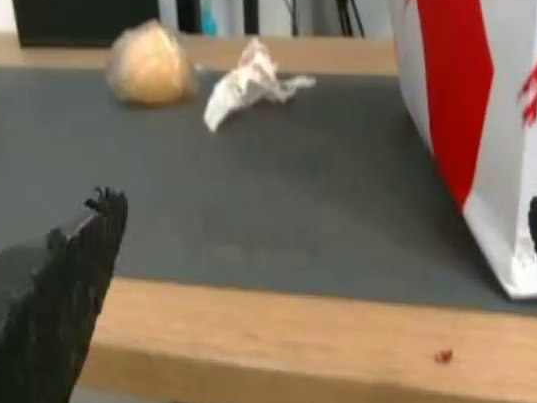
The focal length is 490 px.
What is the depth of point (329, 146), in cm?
42.3
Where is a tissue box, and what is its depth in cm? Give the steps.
Pixel: (65, 5)
Edge pixels: (14, 7), (157, 3)
Size in the image = sqrt((157 - 14)^2 + (7 - 3)^2) = 143 px
Actual size ≈ 23.3 cm
Depth = focal length * actual size / size in the image = 490 * 23.3 / 143 = 79.8 cm
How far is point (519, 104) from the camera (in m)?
0.225
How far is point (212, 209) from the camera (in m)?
0.337
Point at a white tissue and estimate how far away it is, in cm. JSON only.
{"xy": [251, 82], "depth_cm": 50.8}
